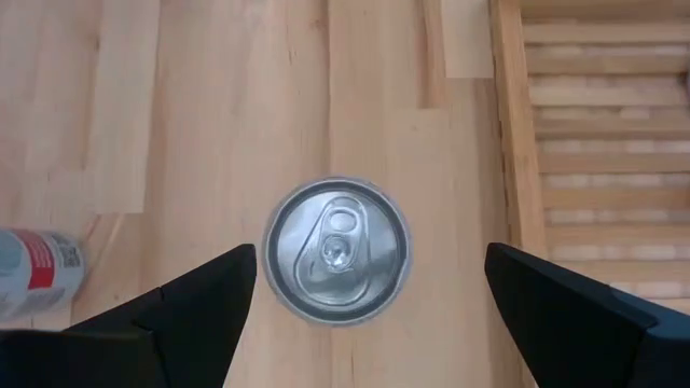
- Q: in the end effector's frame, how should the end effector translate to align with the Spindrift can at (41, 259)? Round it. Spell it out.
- nineteen centimetres to the left and six centimetres down
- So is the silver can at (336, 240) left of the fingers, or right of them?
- left
